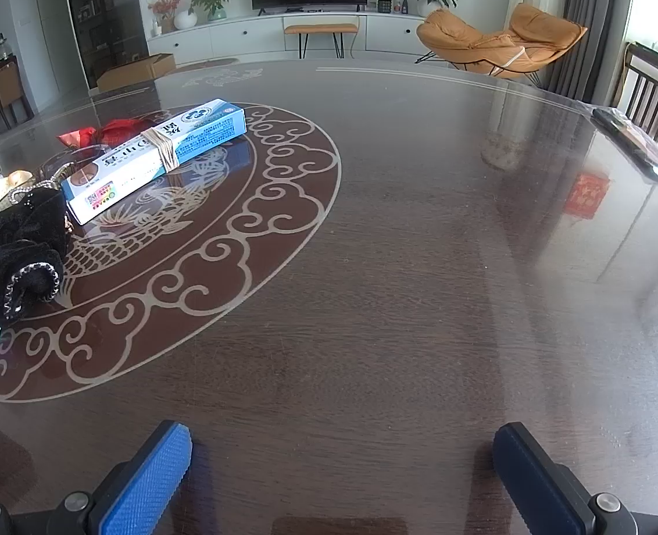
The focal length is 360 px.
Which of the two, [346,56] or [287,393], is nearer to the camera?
[287,393]

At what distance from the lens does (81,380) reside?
0.12 meters

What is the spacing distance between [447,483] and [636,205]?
287mm

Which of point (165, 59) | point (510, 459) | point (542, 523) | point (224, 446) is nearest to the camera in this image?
point (542, 523)

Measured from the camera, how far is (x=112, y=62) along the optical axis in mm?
2535

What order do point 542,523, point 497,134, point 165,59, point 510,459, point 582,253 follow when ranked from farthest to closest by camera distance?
point 165,59, point 497,134, point 582,253, point 510,459, point 542,523

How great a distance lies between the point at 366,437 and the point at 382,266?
0.261 feet

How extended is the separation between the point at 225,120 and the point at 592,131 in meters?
0.41

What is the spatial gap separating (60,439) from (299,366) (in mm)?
108

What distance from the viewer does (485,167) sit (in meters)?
0.23

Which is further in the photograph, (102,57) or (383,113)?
(102,57)

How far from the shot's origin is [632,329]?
0.13 meters

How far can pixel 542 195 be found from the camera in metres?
0.21

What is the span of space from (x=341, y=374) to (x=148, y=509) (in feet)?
0.27

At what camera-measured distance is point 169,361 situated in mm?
130

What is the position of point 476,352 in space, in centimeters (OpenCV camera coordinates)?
(5.9, 3.2, 13.0)

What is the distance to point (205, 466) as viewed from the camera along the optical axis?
101 millimetres

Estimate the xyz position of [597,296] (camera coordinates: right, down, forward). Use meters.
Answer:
(0.141, 0.010, 0.150)

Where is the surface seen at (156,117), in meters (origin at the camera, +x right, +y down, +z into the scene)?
(-0.186, -0.171, 0.336)

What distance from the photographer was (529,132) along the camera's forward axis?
294mm

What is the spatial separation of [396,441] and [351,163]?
0.18 metres

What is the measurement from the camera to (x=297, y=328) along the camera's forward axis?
14.0 centimetres

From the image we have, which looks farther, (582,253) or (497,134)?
(497,134)
